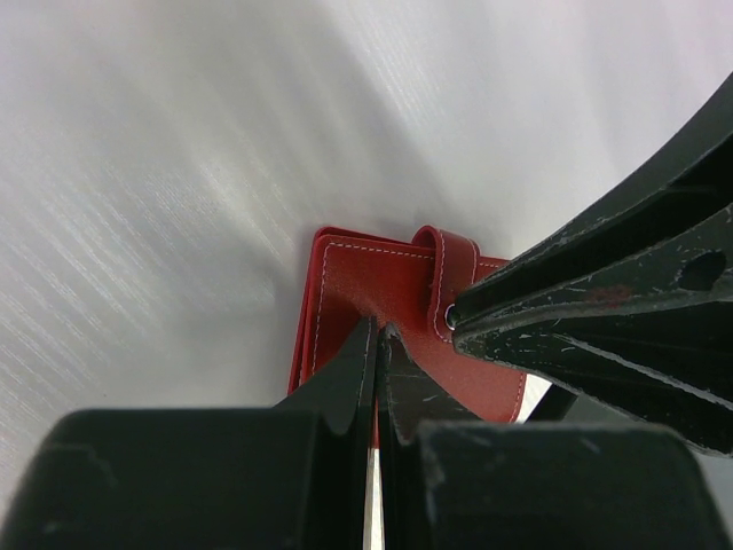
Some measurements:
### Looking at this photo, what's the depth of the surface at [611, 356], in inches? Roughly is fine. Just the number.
5

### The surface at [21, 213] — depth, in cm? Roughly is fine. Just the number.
11

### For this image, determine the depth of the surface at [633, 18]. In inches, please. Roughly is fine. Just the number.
10

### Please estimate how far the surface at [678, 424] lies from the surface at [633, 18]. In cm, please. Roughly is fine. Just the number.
23

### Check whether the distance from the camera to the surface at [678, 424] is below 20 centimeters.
yep

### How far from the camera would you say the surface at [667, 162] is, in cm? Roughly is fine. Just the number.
11

